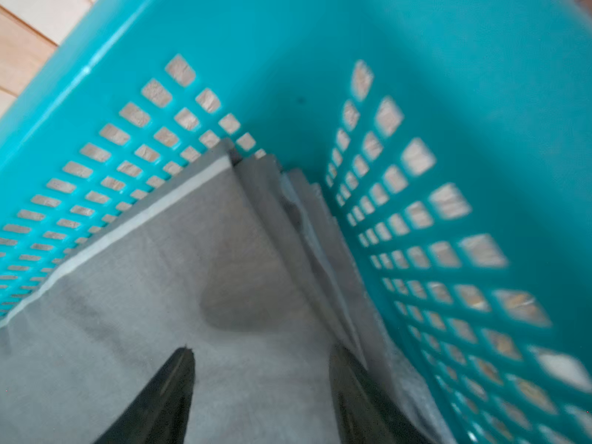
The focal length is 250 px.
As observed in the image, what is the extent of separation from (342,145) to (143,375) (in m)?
0.14

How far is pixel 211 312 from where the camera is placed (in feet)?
0.36

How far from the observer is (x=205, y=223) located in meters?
0.10

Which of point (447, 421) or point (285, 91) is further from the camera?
point (447, 421)

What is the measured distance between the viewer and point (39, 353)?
123mm

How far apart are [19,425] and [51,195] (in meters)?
0.15

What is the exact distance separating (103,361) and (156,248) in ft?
0.22

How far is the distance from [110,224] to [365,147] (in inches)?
4.65

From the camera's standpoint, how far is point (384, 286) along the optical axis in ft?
0.41

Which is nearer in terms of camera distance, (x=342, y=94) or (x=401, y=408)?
(x=342, y=94)

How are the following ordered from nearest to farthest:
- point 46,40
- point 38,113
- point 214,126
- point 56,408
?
1. point 38,113
2. point 214,126
3. point 56,408
4. point 46,40

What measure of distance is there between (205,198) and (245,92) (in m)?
0.04

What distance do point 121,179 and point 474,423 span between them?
0.538 ft

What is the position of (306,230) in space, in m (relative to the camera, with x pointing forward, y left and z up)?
(0.106, -0.003, -0.003)

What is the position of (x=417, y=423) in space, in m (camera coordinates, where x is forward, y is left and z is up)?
(0.104, -0.047, -0.073)

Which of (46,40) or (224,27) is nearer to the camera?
(224,27)

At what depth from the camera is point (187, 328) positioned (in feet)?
0.36

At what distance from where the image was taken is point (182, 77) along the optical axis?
2.92 inches

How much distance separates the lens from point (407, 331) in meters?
0.12

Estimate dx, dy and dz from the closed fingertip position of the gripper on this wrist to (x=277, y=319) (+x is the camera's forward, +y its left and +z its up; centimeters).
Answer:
(1.2, -0.2, 1.1)

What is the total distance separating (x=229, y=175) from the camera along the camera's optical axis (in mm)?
99

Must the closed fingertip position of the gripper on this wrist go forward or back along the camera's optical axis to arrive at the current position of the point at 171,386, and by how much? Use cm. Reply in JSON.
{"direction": "back", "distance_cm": 2.7}

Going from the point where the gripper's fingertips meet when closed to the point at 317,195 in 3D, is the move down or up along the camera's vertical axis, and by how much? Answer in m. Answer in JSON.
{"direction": "up", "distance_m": 0.061}

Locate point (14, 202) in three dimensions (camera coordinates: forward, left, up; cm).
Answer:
(8.1, 10.5, 0.7)

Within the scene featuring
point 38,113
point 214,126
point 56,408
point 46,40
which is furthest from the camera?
point 46,40

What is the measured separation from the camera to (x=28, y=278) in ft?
0.39

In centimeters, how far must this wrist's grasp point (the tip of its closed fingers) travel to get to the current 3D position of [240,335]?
2.2
